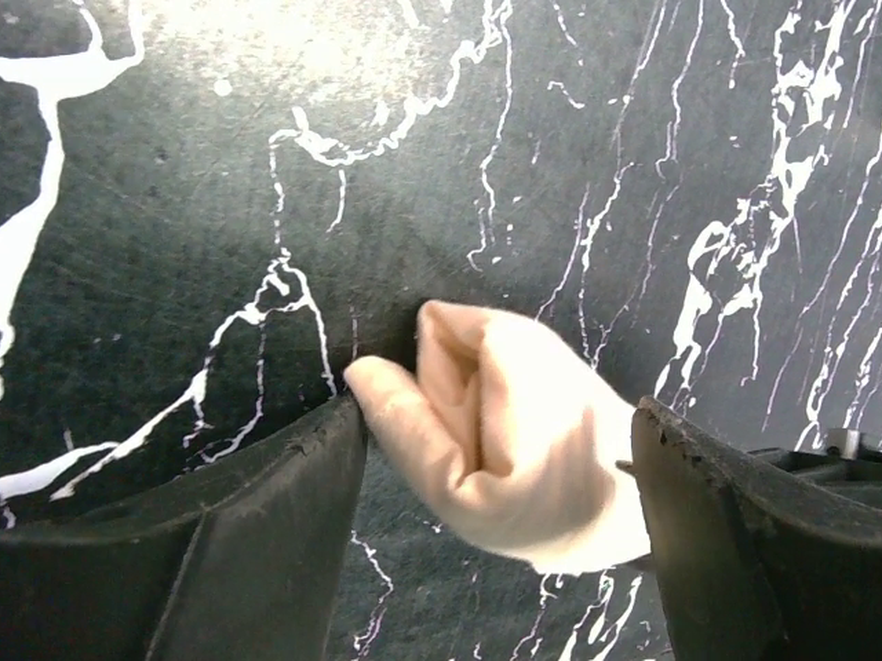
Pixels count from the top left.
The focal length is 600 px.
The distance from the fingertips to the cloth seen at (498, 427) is 1.8 cm.
